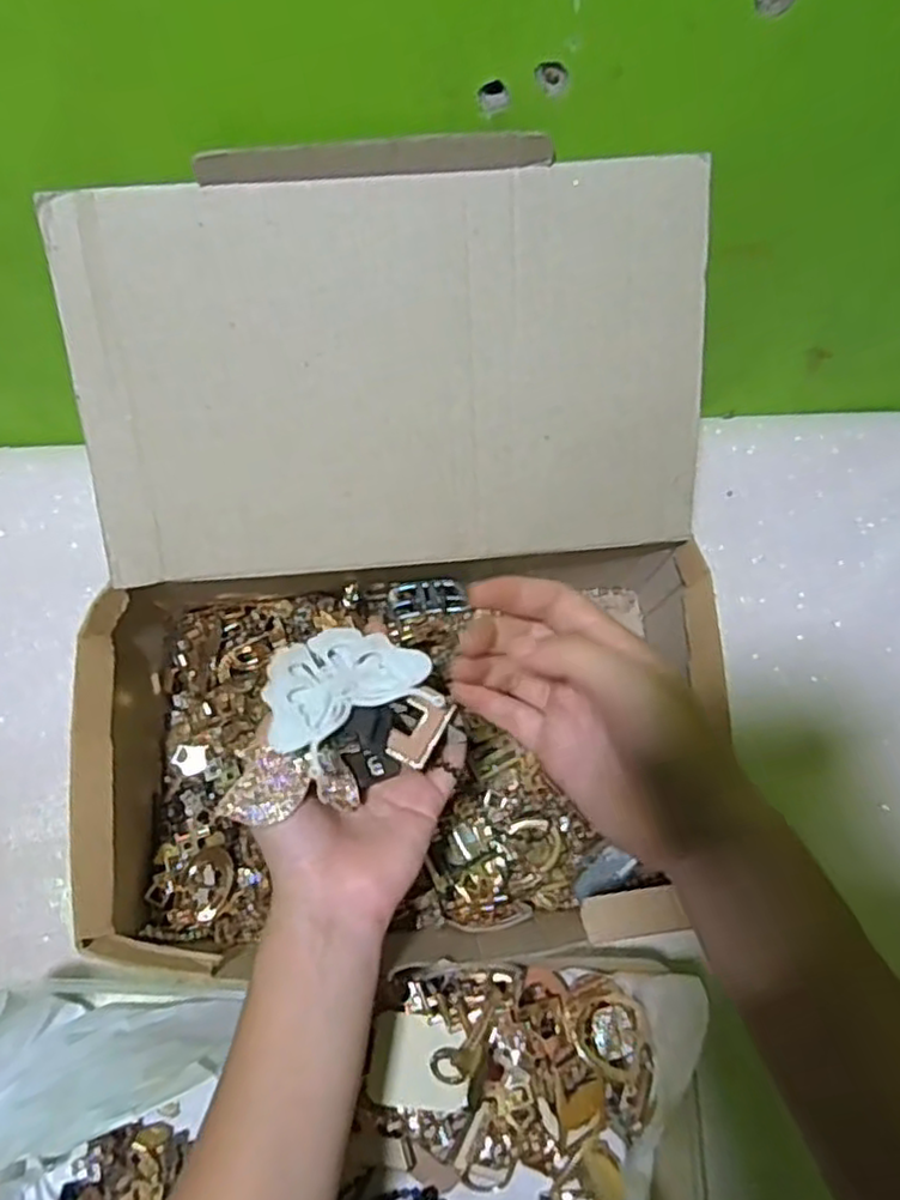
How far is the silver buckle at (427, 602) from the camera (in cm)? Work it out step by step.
Opposite edges: (386, 604), (467, 594)
Physical span ≈ 5.2 cm
Apparent span = sqrt((467 - 386)^2 + (604 - 594)^2) = 82 px
Focal length ≈ 790 px
Distance = focal length * physical span / apparent span = 790 * 5.2 / 82 = 50.1 cm
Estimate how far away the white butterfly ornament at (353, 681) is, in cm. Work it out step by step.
Opposite edges: (276, 753), (417, 649)
Physical span ≈ 7.8 cm
Apparent span = sqrt((417 - 276)^2 + (753 - 649)^2) = 175 px
Distance = focal length * physical span / apparent span = 790 * 7.8 / 175 = 35.2 cm
